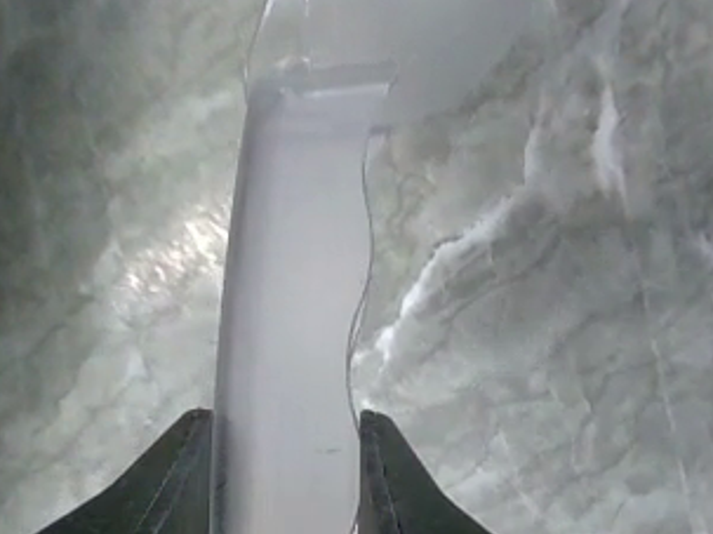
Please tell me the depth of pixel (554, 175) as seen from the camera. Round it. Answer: Around 21 centimeters
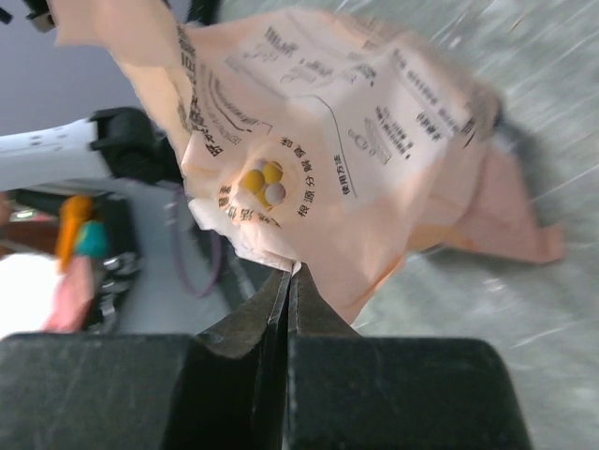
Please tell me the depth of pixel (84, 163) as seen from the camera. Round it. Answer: Around 46 centimeters
